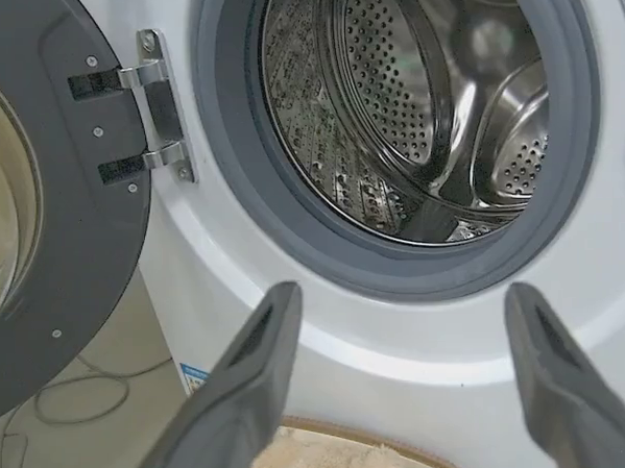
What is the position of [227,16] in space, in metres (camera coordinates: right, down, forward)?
(-0.067, -0.176, 0.440)

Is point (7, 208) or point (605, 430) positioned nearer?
point (605, 430)

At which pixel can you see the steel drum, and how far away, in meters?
[405,75], 0.740 meters

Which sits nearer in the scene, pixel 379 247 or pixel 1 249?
pixel 1 249

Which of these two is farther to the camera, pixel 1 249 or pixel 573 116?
pixel 1 249

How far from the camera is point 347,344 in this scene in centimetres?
52.0

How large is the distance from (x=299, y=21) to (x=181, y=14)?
277mm

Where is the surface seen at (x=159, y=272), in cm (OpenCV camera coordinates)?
(-17.4, 4.6, 62.1)

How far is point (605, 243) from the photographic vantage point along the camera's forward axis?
0.333 meters

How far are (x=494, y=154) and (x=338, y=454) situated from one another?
1.561 ft

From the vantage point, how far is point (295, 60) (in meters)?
0.700

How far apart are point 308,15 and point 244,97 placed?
0.880ft

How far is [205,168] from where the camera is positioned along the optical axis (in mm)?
527

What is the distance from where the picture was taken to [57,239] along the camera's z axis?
1.559 ft

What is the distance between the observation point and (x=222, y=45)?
1.494 feet

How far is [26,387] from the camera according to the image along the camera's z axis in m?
0.507

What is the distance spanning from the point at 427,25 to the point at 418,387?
494mm

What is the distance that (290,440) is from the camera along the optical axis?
1.828 ft
